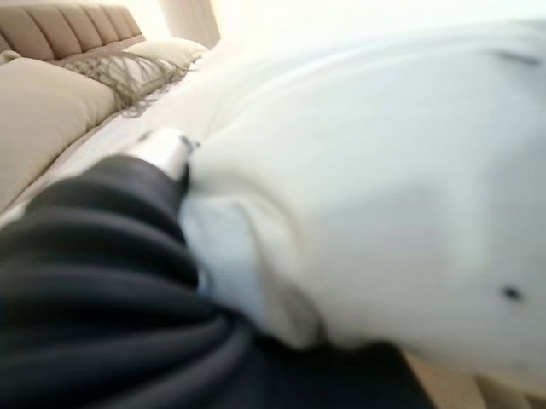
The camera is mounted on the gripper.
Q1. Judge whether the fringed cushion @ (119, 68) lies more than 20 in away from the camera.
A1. Yes.

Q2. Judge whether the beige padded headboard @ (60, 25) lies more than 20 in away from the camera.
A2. Yes.

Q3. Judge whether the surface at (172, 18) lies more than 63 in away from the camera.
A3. Yes.

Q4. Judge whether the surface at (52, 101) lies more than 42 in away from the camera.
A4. No.

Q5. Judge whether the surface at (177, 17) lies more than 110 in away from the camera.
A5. No.

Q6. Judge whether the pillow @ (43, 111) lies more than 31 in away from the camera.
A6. No.

